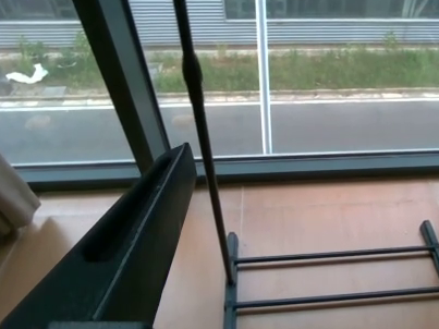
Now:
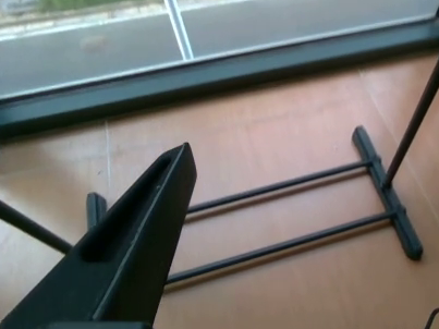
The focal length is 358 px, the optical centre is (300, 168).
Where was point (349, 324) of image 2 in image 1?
out of view
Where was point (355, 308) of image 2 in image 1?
out of view
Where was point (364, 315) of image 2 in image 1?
out of view
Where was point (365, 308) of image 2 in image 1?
out of view
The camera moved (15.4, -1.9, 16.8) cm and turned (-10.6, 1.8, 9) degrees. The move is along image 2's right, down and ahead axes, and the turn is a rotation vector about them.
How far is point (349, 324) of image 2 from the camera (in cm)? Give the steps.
In image 1: out of view, so can't triangulate
Depth by eye ≈ 80.5 cm
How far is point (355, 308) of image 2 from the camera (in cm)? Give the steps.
In image 1: out of view, so can't triangulate
Depth by eye ≈ 82.5 cm
